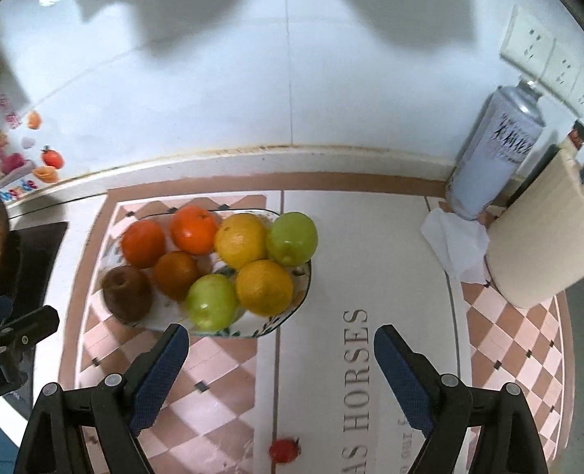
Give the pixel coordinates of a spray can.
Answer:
[495, 151]

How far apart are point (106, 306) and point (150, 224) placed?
116mm

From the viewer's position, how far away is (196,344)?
0.849 ft

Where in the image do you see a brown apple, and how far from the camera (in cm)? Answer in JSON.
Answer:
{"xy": [127, 288], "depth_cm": 22.8}

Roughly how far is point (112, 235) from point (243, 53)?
33.1cm

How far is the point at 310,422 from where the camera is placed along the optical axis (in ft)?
0.71

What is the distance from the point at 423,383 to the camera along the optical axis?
0.07m

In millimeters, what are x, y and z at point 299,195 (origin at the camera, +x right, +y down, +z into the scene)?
(11, -60, 363)

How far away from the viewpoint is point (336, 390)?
23.3cm

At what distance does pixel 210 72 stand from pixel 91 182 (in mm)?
315

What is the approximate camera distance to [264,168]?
376 millimetres

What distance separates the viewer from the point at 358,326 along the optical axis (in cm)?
26.9

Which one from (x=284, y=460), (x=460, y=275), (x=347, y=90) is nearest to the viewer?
(x=284, y=460)

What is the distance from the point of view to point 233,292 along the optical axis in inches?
9.46

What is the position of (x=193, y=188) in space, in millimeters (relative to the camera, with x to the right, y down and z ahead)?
(-155, -78, 375)

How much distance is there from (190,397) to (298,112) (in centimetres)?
37.1

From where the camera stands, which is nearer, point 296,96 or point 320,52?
point 320,52

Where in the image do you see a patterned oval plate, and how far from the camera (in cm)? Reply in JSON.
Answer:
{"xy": [282, 320], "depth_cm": 24.7}

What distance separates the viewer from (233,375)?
0.24m

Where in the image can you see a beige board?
(545, 242)

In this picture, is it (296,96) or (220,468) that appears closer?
(220,468)
